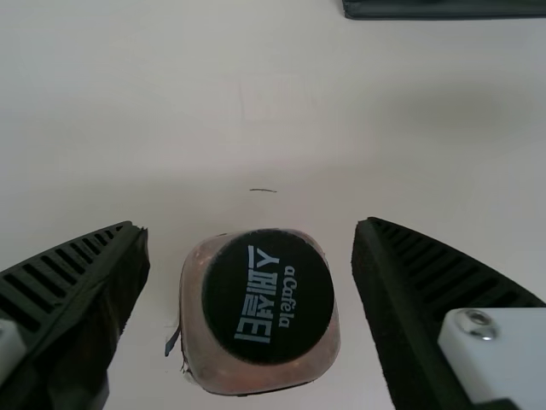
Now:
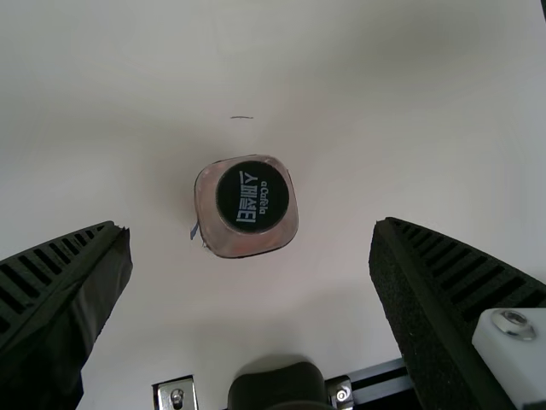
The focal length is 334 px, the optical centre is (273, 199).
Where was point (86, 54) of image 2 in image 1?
[92, 110]
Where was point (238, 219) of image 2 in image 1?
[238, 334]
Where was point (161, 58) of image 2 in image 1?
[175, 118]
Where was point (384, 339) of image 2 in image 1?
out of view
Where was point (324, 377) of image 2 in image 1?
out of view
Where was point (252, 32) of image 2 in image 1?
[280, 96]
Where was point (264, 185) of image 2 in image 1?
[289, 274]
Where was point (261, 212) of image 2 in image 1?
[282, 323]
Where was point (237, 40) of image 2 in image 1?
[262, 103]
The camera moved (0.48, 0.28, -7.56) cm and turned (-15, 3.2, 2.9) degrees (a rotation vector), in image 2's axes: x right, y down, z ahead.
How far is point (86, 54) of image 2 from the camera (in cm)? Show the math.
In image 1: (92, 110)
Lens distortion: small
With the camera's turn undone = (92, 110) rotated by (15, -3.2, -2.9) degrees = (37, 13)
Parallax in x = 37 - 86 = -49 px
Pixels from centre = 37 - 273 = -236 px
Depth = (focal length * move right - pixels from centre * move ahead) / parallax = (334 * 0.48 - (-236) * (-7.56)) / (-49) = (160.32 - 1784.16) / (-49) = -1623.84 / (-49) = 33.1 cm
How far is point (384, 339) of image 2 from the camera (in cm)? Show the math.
In image 1: out of view, so can't triangulate
Depth ≈ 34.5 cm
